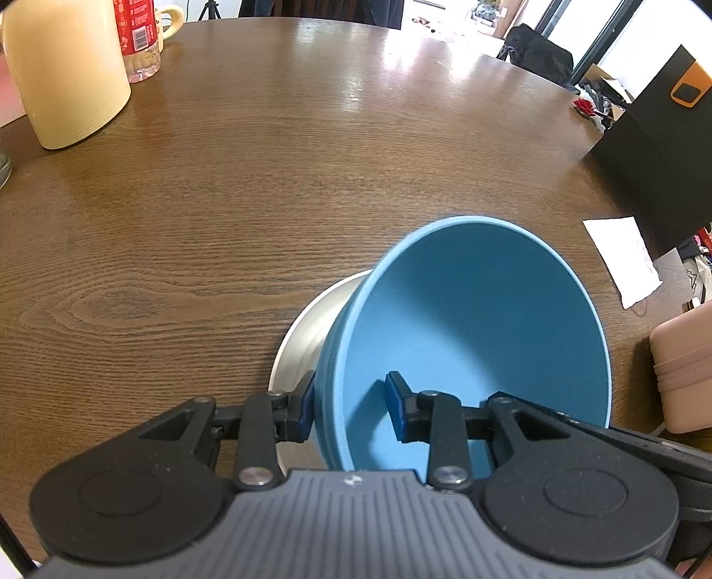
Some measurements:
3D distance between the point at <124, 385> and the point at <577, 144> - 0.74 metres.
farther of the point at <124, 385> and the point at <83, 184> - The point at <83, 184>.
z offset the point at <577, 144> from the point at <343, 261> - 0.21 metres.
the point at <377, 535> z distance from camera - 0.04 metres.
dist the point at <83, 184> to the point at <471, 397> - 0.39 metres.
